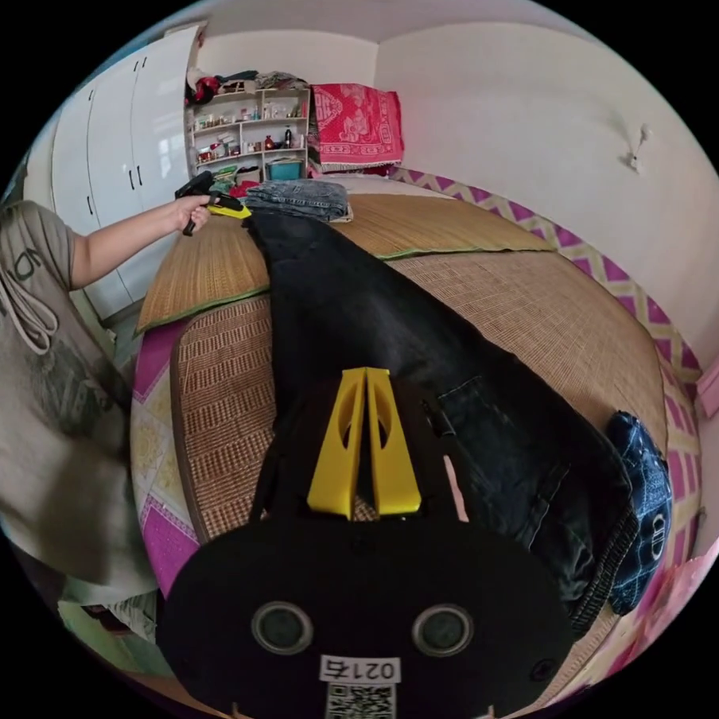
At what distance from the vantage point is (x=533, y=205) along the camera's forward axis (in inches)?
56.85

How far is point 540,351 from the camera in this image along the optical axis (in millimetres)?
508

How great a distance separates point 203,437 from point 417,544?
16.18 inches

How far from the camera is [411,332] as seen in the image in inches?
18.71

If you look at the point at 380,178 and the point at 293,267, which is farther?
the point at 380,178

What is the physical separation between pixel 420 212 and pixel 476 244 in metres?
0.540

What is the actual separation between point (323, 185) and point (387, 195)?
3.139ft

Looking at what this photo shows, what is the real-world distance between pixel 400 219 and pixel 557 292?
90.6 centimetres

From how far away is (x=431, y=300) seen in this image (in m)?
0.549

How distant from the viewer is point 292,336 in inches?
17.98

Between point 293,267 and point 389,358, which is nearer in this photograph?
point 389,358

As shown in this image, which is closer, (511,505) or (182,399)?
(511,505)

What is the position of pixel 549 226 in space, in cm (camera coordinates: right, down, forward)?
(168.6, -124.9, 139.5)

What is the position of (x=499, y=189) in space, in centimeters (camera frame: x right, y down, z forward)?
(139.4, -176.8, 166.2)

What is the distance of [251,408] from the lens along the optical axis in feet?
1.212

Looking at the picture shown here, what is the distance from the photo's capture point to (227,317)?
515 mm

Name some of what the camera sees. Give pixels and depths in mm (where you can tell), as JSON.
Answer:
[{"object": "dark blue patterned cloth", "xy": [642, 499]}, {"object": "black jeans", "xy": [384, 324], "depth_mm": 489}, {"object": "white wardrobe", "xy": [121, 141]}, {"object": "woven mat", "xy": [542, 316], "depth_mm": 633}]

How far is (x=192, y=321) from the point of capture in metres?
0.492
